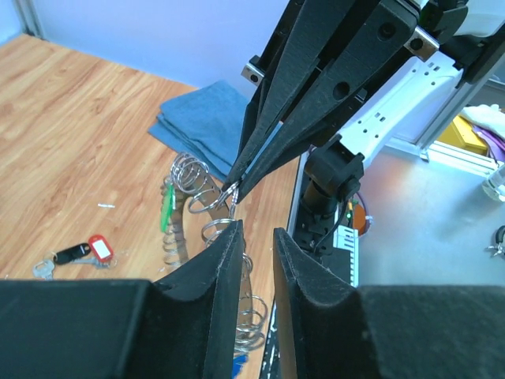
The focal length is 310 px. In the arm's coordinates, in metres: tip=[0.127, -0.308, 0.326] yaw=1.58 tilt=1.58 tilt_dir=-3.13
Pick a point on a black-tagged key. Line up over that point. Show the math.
Black-tagged key: pixel (64, 257)
Spot straight below the gripper: (211, 366)
Gap right in the image: about -0.219 m
Gap up in the image: about 0.120 m
Image right, in the arm's axes = (cos(yaw), sin(yaw)) = (cos(1.58), sin(1.58)) = (-0.009, 1.000)
Image up, in the arm's axes = (-sin(yaw), cos(yaw)) = (-1.000, -0.009)
Move = gap right * image right + gap up * image up = -0.219 * (-0.009, 1.000) + 0.120 * (-1.000, -0.009) = (-0.118, -0.220) m
Goal = tip + move = (0.127, -0.308) + (-0.118, -0.220) = (0.009, -0.528) m
Distance to move = sqrt((-0.118)^2 + (-0.220)^2) = 0.250 m
Already lined up (within 0.02 m)? 0.250 >= 0.02, so no
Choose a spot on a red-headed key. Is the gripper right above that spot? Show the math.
Red-headed key: pixel (100, 248)
Spot straight below the gripper: (211, 366)
Gap right in the image: about -0.177 m
Gap up in the image: about 0.141 m
Image right, in the arm's axes = (cos(yaw), sin(yaw)) = (cos(1.58), sin(1.58)) = (-0.009, 1.000)
Image up, in the arm's axes = (-sin(yaw), cos(yaw)) = (-1.000, -0.009)
Move = gap right * image right + gap up * image up = -0.177 * (-0.009, 1.000) + 0.141 * (-1.000, -0.009) = (-0.139, -0.178) m
Goal = tip + move = (0.127, -0.308) + (-0.139, -0.178) = (-0.012, -0.486) m
Distance to move = sqrt((-0.139)^2 + (-0.178)^2) = 0.226 m
Lined up (within 0.02 m)? 0.226 >= 0.02, so no
